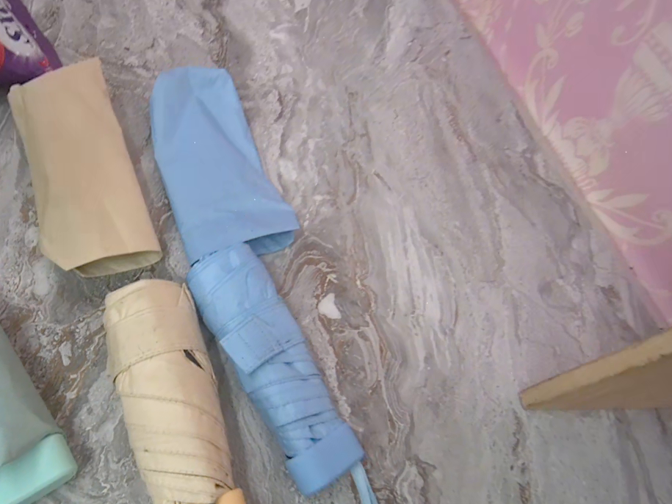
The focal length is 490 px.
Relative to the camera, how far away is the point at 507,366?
0.452 m

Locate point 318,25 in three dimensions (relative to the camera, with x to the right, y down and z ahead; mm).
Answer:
(-28, -228, 587)

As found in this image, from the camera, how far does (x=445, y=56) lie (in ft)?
2.119

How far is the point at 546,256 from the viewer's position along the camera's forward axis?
0.539 meters

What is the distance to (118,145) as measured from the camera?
364 mm

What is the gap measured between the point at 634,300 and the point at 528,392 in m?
0.182

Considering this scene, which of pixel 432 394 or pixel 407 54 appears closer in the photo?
pixel 432 394

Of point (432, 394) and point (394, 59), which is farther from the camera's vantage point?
point (394, 59)

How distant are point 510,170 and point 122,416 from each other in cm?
45.4

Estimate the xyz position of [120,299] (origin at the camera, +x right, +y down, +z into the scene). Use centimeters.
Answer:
(-13.7, 2.7, 29.4)

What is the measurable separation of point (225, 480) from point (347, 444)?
0.284 ft

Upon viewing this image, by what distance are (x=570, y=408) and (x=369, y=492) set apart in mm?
201

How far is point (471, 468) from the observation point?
389mm

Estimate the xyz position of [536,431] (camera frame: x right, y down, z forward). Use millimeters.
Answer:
(149, 134, 430)

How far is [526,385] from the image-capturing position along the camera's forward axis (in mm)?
450

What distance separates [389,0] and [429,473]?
51.3 cm

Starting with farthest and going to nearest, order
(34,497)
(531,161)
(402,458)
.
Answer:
(531,161), (402,458), (34,497)

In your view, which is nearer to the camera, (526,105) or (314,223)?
(314,223)

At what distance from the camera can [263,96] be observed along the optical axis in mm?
498

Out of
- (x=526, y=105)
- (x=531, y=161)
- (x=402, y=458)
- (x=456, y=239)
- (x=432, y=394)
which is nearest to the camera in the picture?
(x=402, y=458)

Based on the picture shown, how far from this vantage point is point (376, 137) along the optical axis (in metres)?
0.533

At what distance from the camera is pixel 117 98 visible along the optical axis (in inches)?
16.76

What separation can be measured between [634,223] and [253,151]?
1.292 feet
